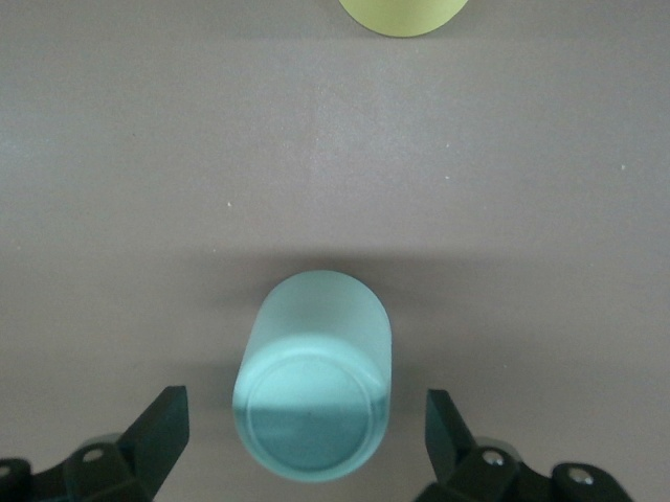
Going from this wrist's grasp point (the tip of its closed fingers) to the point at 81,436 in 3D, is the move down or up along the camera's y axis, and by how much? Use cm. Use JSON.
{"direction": "down", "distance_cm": 4.8}

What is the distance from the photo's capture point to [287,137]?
0.210 m

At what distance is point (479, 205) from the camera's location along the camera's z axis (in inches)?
8.24

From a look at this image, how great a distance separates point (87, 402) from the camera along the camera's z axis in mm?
232

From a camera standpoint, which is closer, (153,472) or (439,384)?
(153,472)

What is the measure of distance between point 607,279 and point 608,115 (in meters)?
0.084

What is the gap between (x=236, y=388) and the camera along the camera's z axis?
0.461ft

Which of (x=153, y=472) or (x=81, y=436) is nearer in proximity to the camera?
(x=153, y=472)

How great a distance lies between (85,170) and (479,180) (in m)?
0.209

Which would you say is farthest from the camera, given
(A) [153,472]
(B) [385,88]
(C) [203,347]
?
(C) [203,347]

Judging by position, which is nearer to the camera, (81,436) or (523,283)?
(523,283)

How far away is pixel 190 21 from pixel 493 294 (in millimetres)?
212

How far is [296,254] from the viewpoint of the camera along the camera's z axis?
0.711 ft

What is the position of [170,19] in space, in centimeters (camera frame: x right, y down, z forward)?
(-8.6, -11.9, 20.5)

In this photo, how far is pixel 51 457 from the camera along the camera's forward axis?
9.31 inches

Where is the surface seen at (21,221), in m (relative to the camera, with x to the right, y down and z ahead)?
(-0.174, -0.017, 0.221)

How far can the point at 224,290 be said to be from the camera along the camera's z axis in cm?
22.0

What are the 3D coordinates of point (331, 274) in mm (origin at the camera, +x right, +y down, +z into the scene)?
(-3, 11, 212)

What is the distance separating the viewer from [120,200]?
21.7 centimetres

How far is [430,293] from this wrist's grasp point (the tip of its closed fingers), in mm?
88

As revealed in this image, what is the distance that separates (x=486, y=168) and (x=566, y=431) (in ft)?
0.496

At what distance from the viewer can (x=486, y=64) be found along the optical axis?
0.201 metres

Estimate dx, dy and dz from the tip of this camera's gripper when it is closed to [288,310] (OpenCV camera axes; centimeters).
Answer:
(-1.0, -3.6, 0.4)

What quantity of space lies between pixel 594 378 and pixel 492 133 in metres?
0.143

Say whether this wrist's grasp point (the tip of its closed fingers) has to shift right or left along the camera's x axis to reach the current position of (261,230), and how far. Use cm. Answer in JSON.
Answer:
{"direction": "left", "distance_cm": 3.0}

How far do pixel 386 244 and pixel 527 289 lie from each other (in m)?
0.078

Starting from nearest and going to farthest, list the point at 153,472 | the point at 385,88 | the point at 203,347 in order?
the point at 153,472
the point at 385,88
the point at 203,347
